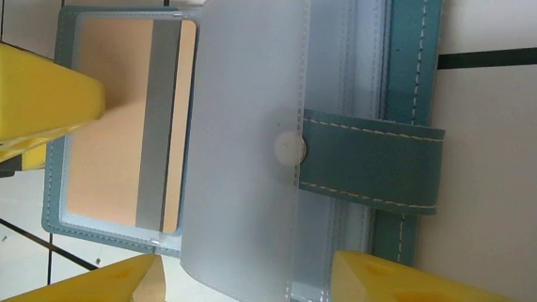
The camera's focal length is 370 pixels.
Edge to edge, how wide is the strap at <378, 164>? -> From the image, the width of the strap at <378, 164> is estimated at 2.1cm.
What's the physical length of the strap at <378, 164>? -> The physical length of the strap at <378, 164> comes to roughly 3.3cm.
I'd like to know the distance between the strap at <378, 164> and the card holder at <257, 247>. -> The distance from the strap at <378, 164> to the card holder at <257, 247> is 4.1cm.
